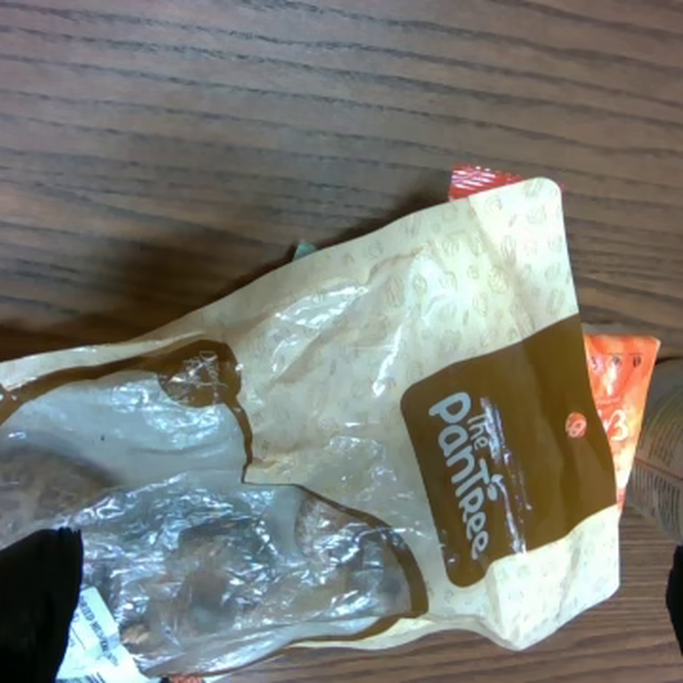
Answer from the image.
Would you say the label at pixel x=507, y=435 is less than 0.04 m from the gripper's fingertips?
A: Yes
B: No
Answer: B
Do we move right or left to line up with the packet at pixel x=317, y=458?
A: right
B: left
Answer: B
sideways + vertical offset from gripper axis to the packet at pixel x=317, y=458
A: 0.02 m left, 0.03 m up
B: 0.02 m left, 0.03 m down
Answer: B
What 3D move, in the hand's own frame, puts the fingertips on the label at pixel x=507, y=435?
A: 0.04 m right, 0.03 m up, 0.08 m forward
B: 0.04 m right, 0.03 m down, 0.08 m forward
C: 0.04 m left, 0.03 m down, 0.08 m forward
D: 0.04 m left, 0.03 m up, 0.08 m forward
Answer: B
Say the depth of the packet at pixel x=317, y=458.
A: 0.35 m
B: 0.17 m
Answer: B
